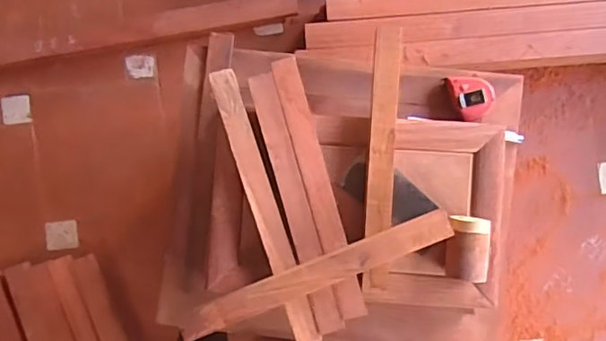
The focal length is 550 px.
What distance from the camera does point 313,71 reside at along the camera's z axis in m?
0.779

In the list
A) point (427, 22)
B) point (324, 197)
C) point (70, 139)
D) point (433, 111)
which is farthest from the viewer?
point (70, 139)

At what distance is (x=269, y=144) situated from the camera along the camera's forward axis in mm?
693

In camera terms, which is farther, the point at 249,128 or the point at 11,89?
the point at 11,89

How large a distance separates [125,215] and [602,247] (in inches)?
43.47

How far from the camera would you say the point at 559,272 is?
49.65 inches

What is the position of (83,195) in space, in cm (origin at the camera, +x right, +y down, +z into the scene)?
(-51.8, 5.8, 130.5)

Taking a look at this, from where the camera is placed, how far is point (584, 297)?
125.6 centimetres

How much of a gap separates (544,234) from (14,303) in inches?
47.98

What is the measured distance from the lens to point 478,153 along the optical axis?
2.348ft

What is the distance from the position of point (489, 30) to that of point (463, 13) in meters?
0.065

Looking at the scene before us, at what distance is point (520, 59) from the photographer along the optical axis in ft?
3.949

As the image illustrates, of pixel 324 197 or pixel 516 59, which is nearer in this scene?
pixel 324 197

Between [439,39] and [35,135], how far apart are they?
956mm

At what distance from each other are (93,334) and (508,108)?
1014mm

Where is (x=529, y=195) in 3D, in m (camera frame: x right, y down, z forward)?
(0.517, 0.056, 1.262)

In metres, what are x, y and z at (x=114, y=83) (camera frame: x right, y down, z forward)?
(-0.445, -0.204, 1.303)

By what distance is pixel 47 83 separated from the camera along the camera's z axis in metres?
1.297

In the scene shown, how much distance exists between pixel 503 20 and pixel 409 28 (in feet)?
0.648

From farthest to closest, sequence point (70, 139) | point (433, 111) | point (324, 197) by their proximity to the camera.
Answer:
point (70, 139), point (433, 111), point (324, 197)

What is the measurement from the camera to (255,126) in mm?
699

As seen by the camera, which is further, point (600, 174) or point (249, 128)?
point (600, 174)

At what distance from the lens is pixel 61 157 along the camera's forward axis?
1310 mm
